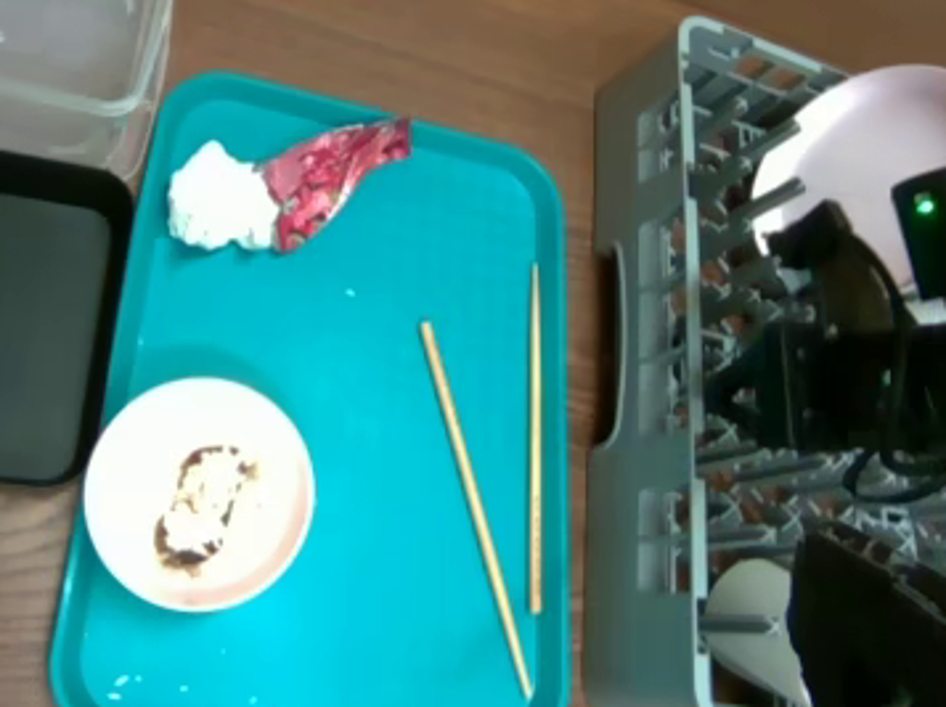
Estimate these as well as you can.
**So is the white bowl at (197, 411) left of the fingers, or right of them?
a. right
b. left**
b

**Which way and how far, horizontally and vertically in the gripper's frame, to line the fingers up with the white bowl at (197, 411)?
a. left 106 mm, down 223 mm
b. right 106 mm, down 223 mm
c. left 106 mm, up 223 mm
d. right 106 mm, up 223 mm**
a

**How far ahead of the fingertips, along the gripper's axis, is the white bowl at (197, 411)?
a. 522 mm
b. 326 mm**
b

